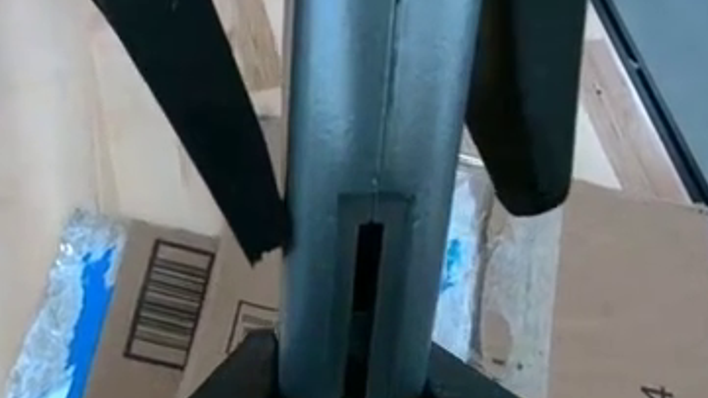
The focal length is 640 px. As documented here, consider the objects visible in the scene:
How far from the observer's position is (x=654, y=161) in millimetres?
508

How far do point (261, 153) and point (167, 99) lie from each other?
12 mm

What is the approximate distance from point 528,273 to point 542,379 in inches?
1.70

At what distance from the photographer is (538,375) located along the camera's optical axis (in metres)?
0.247

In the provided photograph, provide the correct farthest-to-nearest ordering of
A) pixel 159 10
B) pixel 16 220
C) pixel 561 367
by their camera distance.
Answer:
pixel 16 220 > pixel 561 367 > pixel 159 10

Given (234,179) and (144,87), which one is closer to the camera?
(234,179)

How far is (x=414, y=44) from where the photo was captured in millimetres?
65

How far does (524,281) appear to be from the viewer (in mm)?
264

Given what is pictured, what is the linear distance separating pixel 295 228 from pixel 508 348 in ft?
0.646

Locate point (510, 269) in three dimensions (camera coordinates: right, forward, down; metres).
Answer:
(0.063, 0.265, 0.029)

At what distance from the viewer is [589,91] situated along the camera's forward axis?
0.526 m

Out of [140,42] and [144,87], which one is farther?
[144,87]

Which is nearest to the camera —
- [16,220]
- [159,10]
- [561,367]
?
[159,10]

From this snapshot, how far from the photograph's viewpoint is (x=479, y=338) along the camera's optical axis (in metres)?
0.249

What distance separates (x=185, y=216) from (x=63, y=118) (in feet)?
0.363

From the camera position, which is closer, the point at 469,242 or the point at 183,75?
the point at 183,75

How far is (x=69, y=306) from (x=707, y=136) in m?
1.821

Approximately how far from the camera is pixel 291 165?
0.071 m

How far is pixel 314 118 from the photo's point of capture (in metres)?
0.067

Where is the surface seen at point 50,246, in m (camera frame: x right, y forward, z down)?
(-0.189, 0.375, 0.029)

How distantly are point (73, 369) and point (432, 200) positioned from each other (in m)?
0.338

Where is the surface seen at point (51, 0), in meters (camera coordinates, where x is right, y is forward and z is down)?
(-0.223, 0.457, -0.146)

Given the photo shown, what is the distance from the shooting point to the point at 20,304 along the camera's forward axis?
0.355 metres
